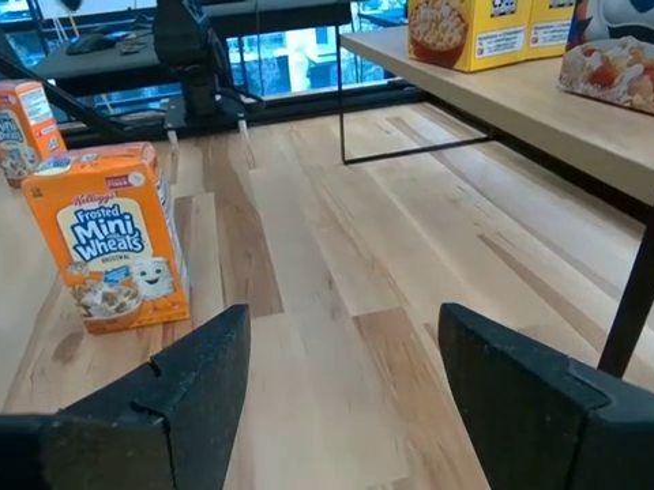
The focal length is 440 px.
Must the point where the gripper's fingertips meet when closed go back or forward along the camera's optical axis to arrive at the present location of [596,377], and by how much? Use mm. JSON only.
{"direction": "back", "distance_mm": 41}

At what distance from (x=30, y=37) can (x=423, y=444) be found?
374.2cm

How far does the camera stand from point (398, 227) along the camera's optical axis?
0.414 metres

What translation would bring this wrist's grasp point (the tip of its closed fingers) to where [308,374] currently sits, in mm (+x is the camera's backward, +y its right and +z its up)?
(-163, -18, -62)

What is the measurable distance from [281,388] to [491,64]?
23.8 cm

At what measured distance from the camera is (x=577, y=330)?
292 mm

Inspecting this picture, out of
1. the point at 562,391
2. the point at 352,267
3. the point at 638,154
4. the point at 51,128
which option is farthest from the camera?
the point at 51,128

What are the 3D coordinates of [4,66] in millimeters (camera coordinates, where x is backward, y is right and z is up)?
(-572, -434, 241)

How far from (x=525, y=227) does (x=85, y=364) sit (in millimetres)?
370

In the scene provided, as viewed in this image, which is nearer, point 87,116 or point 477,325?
point 477,325

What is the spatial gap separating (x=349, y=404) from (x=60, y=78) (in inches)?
38.84

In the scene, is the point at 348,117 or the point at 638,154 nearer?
the point at 638,154

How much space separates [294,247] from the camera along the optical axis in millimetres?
397

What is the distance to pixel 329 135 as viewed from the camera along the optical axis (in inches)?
25.14

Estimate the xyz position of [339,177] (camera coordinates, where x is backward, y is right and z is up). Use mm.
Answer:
(-517, 15, 78)

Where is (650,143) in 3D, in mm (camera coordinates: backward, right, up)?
(-166, 119, 37)

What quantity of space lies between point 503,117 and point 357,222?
0.216 metres

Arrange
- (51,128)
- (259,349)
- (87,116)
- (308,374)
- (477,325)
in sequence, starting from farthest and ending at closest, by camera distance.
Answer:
(87,116) → (51,128) → (259,349) → (308,374) → (477,325)

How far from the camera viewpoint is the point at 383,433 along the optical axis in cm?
23.6

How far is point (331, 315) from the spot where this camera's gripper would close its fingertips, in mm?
210

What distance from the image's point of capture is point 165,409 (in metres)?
0.060

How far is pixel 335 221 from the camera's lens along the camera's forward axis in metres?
0.431

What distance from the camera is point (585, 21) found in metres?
0.208

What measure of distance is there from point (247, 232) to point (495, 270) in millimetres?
223

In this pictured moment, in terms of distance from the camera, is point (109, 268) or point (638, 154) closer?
point (638, 154)

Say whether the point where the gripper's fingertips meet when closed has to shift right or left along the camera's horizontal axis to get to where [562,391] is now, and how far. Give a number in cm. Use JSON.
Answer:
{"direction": "right", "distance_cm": 2.7}

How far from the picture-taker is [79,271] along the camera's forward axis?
0.926 ft
